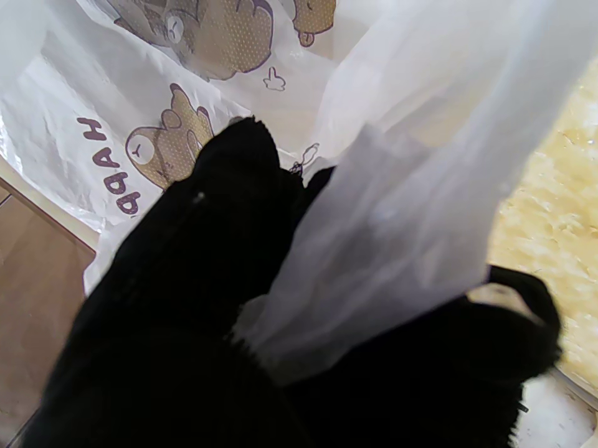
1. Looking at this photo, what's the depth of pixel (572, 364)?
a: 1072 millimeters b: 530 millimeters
b: 530 millimeters
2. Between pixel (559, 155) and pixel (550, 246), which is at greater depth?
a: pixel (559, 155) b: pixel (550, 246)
b: pixel (550, 246)
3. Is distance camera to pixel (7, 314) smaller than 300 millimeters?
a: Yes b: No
b: No
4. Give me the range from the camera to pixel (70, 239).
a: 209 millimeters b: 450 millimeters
b: 450 millimeters
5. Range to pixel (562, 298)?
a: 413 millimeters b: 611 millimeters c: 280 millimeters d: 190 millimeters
a: 413 millimeters
